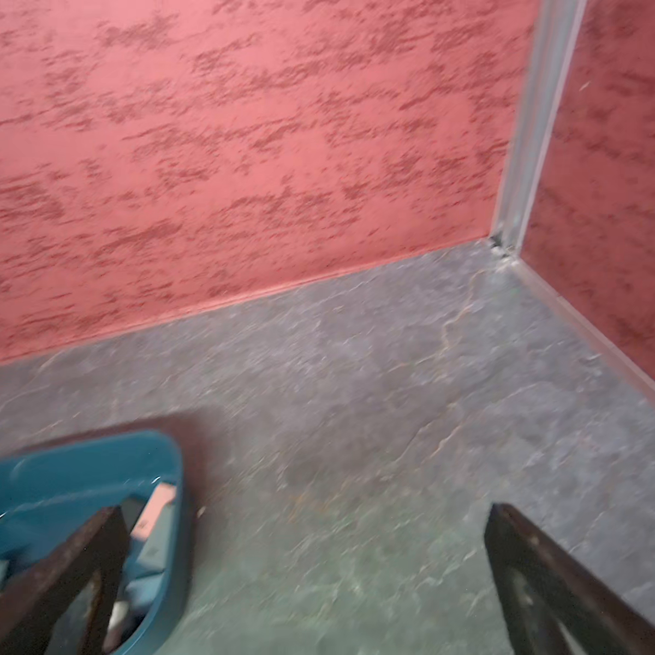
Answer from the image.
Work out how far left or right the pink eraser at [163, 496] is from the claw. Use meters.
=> left by 0.138
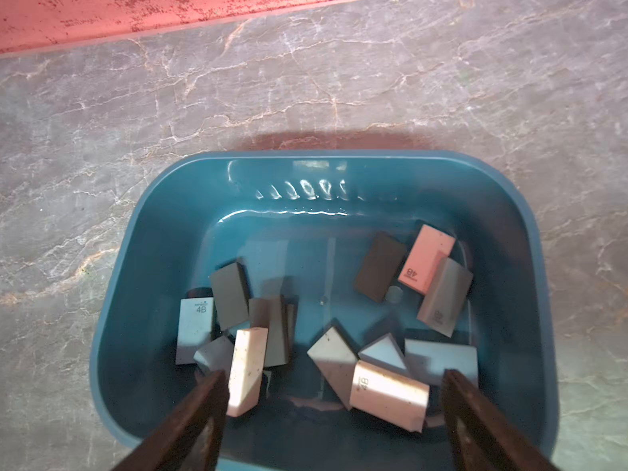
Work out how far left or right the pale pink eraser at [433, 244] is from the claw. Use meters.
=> right by 0.071
